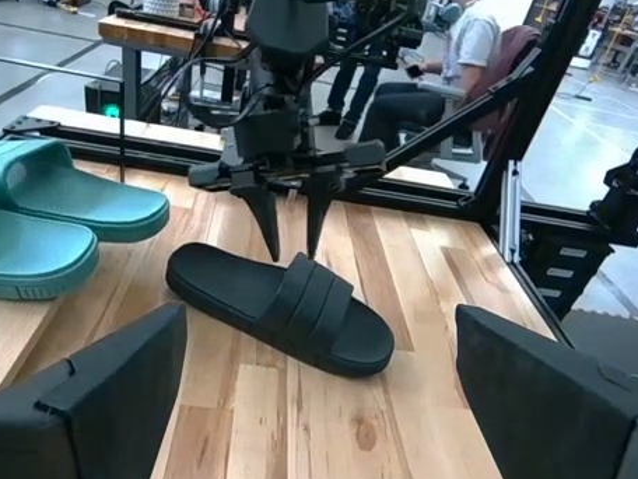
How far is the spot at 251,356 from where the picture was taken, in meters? Around 0.416 metres.
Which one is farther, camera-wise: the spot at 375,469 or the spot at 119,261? The spot at 119,261.
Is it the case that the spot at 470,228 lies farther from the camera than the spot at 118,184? Yep.
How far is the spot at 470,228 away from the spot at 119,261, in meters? Around 0.526 metres.
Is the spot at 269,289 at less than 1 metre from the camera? Yep.
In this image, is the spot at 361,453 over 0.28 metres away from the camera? Yep.
